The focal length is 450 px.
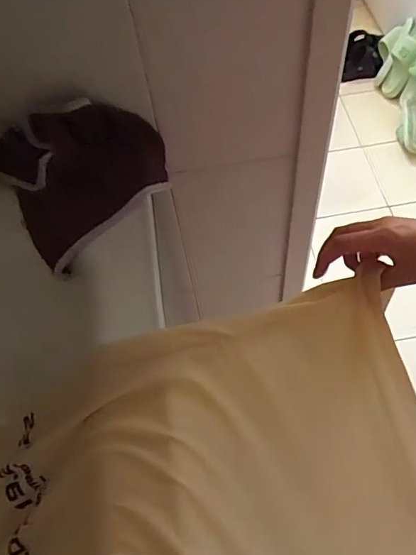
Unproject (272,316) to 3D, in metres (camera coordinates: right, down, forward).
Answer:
(0.058, 0.035, 0.404)

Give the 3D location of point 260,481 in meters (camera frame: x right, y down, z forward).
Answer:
(0.044, 0.168, 0.357)

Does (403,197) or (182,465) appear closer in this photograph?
(182,465)

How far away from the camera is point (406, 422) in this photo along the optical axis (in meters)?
0.381

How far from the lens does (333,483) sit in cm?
35.5

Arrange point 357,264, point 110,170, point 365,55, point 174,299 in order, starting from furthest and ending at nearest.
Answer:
point 365,55 → point 174,299 → point 110,170 → point 357,264

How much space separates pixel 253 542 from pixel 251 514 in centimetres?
2.0

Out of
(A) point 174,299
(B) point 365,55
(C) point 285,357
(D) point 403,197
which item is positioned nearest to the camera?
(C) point 285,357

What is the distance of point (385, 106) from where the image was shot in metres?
1.765

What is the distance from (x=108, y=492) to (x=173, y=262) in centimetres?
47.9

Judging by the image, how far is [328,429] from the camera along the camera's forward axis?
0.377 m

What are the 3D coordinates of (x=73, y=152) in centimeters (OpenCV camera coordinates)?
(-14.1, -13.0, 51.1)

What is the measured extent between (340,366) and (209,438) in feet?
0.433

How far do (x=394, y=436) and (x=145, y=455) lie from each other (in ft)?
0.695

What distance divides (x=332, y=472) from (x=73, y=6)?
49.8cm

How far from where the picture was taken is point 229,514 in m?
0.339

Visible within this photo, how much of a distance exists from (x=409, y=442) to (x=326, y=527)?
10.4 centimetres

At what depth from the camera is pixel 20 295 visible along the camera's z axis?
49.5 centimetres

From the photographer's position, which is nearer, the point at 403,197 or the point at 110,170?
the point at 110,170

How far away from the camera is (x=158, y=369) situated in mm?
388

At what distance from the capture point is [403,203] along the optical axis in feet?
4.991

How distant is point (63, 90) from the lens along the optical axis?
0.555 metres

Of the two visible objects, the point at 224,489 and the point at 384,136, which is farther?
the point at 384,136
